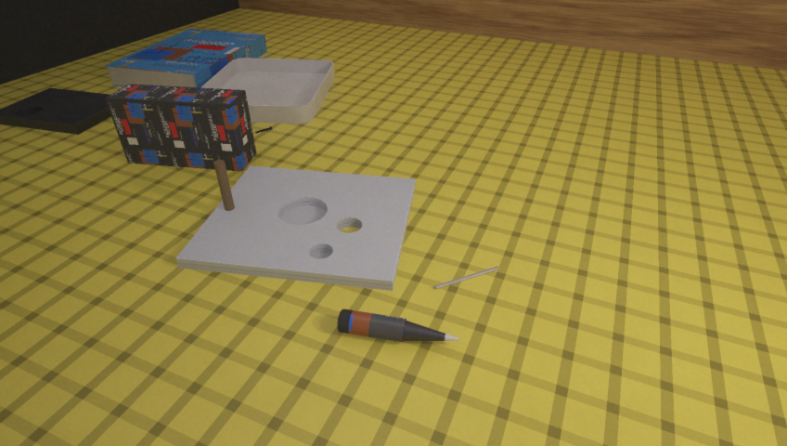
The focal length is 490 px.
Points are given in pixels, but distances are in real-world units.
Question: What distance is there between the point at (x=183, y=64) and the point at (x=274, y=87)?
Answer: 155 mm.

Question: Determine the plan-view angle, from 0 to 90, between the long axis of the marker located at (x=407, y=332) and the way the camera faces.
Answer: 78°.

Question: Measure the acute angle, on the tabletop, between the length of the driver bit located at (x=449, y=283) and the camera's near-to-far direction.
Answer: 66°.

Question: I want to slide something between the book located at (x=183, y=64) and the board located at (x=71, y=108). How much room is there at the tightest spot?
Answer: 65 mm.

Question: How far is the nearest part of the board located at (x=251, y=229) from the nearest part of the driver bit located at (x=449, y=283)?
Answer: 35 mm.

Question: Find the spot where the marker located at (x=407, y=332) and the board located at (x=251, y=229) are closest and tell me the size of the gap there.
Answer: 39 mm.

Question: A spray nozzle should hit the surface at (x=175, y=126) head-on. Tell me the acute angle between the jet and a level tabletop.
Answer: 0°.

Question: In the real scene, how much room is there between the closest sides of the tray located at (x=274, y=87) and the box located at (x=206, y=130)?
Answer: 89 mm.

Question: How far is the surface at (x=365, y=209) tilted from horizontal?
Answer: 0°.

